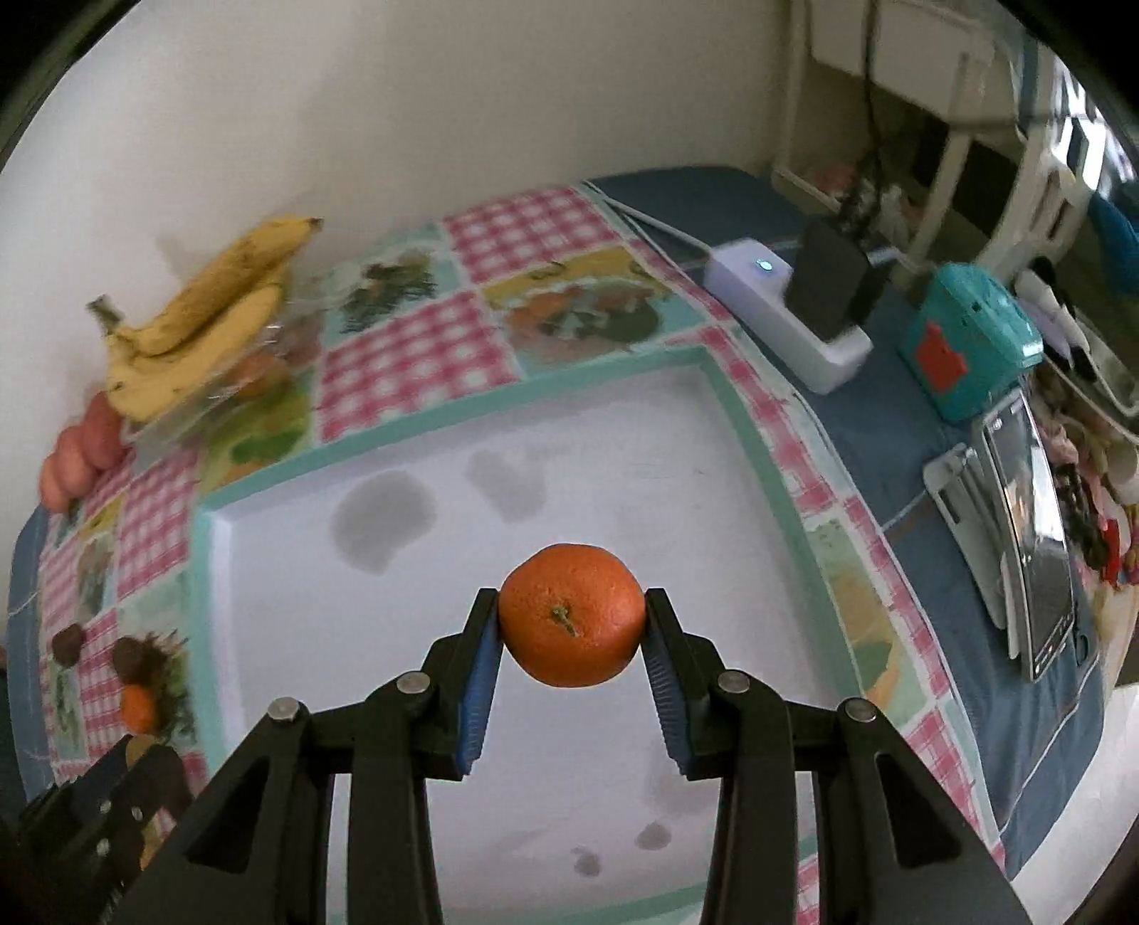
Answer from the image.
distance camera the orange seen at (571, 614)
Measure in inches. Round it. Around 4 in.
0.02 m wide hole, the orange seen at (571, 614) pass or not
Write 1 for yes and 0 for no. 0
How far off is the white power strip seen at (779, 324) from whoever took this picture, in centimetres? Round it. 22 cm, roughly.
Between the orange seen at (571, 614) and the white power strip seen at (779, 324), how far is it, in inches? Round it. My estimate is 9 in.
